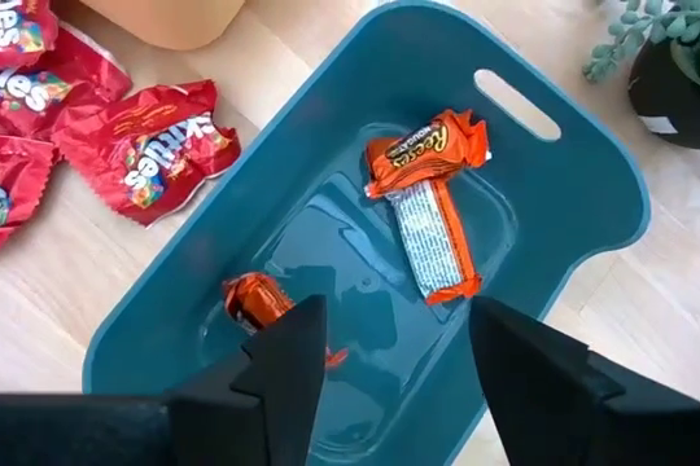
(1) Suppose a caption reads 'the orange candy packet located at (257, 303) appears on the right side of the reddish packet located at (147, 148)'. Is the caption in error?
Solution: no
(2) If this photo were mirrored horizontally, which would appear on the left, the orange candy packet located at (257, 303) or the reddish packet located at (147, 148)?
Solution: the orange candy packet
